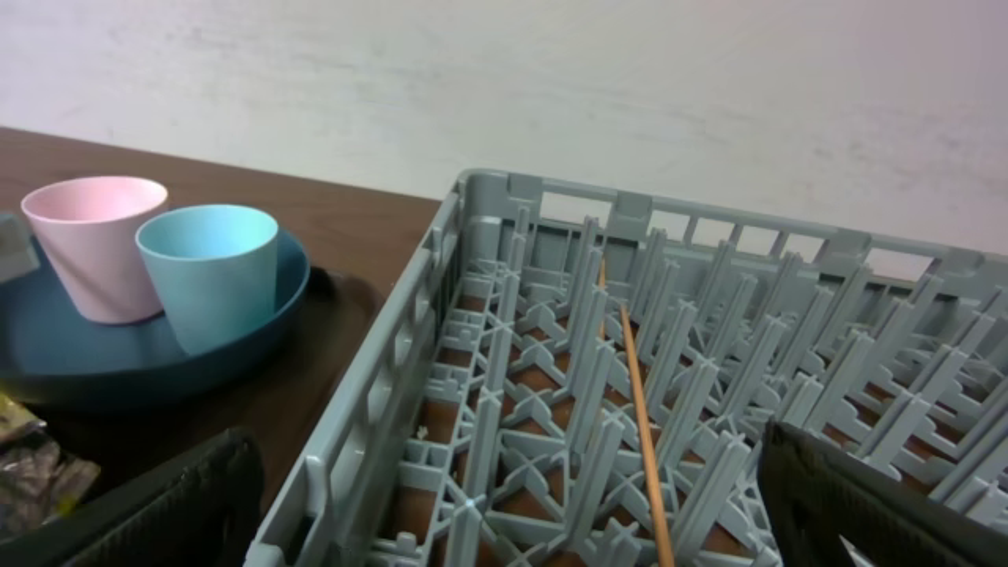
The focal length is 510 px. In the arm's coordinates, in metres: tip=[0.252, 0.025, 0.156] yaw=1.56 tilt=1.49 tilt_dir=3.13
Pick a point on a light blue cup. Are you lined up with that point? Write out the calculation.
Light blue cup: pixel (208, 243)
Spot straight below the gripper: below the image
Error right in the image ≈ -0.188 m
Error up in the image ≈ 0.238 m
Image right, in the arm's axes = (cos(yaw), sin(yaw)) = (cos(1.56), sin(1.56)) = (0.011, 1.000)
Image up, in the arm's axes = (-sin(yaw), cos(yaw)) = (-1.000, 0.011)
Move = error right × image right + error up × image up = -0.188 × (0.011, 1.000) + 0.238 × (-1.000, 0.011) = (-0.240, -0.185) m
Goal = tip + move = (0.252, 0.025) + (-0.240, -0.185) = (0.012, -0.160) m
Length of the move = √((-0.240)² + (-0.185)²) = 0.303 m
Lined up (within 0.02 m)? 0.303 ≥ 0.02, so no
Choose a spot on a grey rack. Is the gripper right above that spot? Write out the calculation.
Grey rack: pixel (533, 410)
Spot straight below the gripper: below the image
Error right in the image ≈ 0.033 m
Error up in the image ≈ 0.170 m
Image right, in the arm's axes = (cos(yaw), sin(yaw)) = (cos(1.56), sin(1.56)) = (0.011, 1.000)
Image up, in the arm's axes = (-sin(yaw), cos(yaw)) = (-1.000, 0.011)
Move = error right × image right + error up × image up = 0.033 × (0.011, 1.000) + 0.170 × (-1.000, 0.011) = (-0.170, 0.035) m
Goal = tip + move = (0.252, 0.025) + (-0.170, 0.035) = (0.082, 0.060) m
Length of the move = √((-0.170)² + 0.035²) = 0.174 m
Lined up (within 0.02 m)? 0.174 ≥ 0.02, so no
